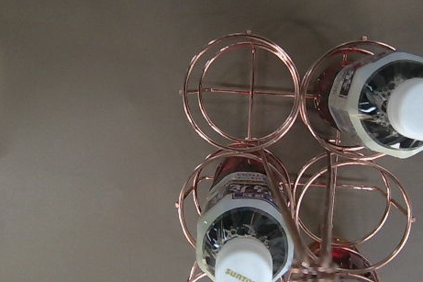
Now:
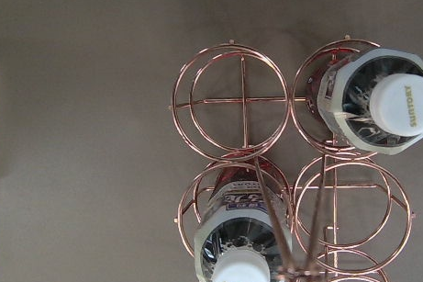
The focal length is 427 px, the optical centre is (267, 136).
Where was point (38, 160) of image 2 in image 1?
[33, 141]
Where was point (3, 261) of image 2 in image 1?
out of view
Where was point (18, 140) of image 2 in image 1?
[15, 121]
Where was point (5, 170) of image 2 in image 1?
[2, 151]
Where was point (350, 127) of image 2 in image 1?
moved
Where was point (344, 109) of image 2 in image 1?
moved
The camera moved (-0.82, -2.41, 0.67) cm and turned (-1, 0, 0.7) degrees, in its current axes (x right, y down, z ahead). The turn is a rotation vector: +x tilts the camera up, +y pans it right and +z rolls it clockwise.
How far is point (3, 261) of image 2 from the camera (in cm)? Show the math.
Match in image 1: out of view, so can't triangulate
Depth by eye ≈ 46.0 cm
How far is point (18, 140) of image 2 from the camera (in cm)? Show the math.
Match in image 1: (15, 121)
Lens distortion: small
With the camera's turn undone = (15, 121) rotated by (1, 0, -0.7) degrees = (15, 117)
Shift in y = 117 - 140 = -23 px
Pixels from centre = 117 - 136 = -19 px
Depth = (focal length · move down - pixels from centre · move ahead) / shift = (427 · (-2.41) - (-19) · 0.67) / (-23) = (-1029.07 - (-12.73)) / (-23) = -1016.34 / (-23) = 44.2 cm
